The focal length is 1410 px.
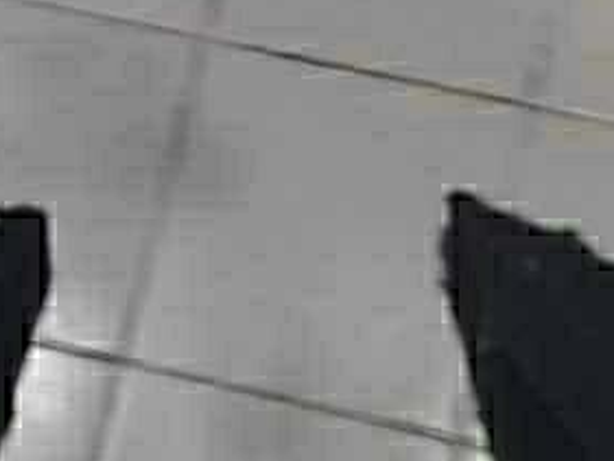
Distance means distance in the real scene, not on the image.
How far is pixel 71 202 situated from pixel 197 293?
0.14 metres

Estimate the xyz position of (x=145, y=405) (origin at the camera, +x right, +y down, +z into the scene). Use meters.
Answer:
(-0.137, 0.148, 1.210)

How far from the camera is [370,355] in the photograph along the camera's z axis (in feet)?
3.93

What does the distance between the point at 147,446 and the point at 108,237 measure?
18.1 centimetres

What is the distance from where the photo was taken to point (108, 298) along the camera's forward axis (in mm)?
1214

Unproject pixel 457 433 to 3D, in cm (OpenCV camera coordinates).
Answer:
(12.5, 16.9, 119.2)

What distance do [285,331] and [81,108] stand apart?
0.855 feet

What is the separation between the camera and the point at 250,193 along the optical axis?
1.21 metres

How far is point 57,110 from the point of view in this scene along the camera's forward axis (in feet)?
4.02

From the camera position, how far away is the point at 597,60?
1200mm

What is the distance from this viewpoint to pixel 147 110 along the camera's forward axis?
1.22m

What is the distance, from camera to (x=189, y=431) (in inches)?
47.54

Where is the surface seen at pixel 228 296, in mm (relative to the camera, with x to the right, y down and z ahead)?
(-67, 55, 1208)

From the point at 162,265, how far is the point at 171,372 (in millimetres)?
91

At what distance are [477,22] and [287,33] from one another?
0.535 feet

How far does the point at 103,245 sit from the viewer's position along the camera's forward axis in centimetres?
121.7

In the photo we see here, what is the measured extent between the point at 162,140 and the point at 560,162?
1.111ft

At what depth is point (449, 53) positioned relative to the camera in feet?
3.96
